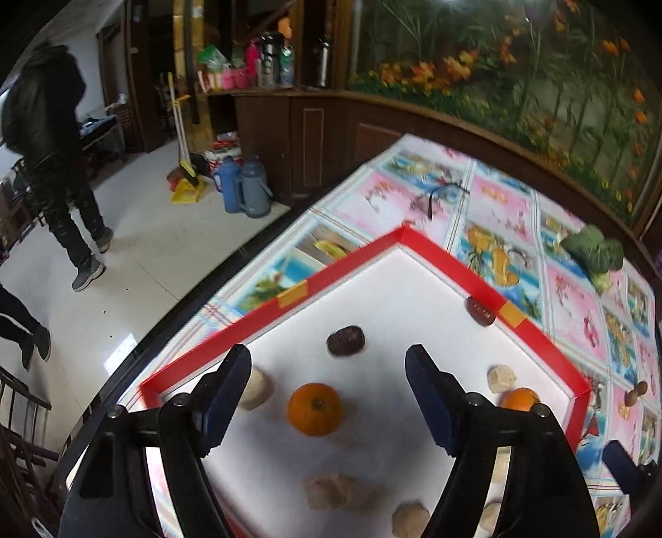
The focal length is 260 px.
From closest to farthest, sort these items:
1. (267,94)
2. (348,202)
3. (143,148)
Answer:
(348,202) → (267,94) → (143,148)

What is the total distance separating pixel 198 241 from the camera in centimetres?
134.3

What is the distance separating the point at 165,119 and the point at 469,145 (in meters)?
3.610

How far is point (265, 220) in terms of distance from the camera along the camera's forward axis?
58.23 inches

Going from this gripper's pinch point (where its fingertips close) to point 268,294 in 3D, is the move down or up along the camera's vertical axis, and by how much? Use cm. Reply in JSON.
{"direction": "up", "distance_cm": 2.4}

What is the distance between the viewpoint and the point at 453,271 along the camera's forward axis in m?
0.215

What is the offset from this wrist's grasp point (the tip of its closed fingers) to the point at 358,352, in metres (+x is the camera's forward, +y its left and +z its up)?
(0.043, -0.021, -0.016)

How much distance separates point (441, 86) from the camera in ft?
2.677

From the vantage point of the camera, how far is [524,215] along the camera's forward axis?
1.082 ft

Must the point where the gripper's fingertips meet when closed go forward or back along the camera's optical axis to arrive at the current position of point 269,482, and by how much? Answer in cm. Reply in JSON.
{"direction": "back", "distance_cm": 1.9}

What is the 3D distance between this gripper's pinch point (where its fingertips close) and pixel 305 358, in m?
0.044

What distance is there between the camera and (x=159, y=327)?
0.610ft

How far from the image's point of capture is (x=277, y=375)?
158 mm

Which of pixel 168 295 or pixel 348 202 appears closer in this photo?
pixel 348 202

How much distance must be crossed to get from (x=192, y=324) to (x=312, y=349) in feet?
0.307

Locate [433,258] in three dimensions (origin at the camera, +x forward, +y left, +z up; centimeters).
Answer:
(22.7, -10.0, 2.0)

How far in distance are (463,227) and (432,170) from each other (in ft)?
0.494

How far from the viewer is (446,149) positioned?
16.93 inches

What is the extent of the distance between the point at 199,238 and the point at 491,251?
57.79 inches

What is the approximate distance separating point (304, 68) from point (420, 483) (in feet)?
5.061

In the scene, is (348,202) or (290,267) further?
(348,202)

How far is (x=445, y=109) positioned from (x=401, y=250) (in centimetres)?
107.4

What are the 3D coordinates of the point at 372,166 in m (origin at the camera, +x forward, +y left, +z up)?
(0.346, -0.065, 0.166)

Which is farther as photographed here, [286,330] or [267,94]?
[267,94]

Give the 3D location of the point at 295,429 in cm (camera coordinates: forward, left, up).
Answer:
(13.6, 2.0, -9.1)

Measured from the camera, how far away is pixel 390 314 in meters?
0.197

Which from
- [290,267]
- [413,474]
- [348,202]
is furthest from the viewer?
[348,202]
